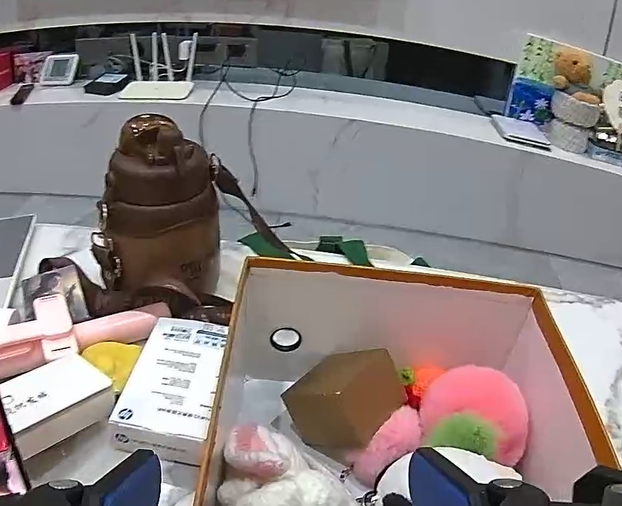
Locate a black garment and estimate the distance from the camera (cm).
I'd need a view that shows the black garment, and this one doesn't.
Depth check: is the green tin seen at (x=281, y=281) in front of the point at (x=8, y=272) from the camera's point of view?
I don't see the green tin anywhere in the frame.
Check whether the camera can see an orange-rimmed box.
yes
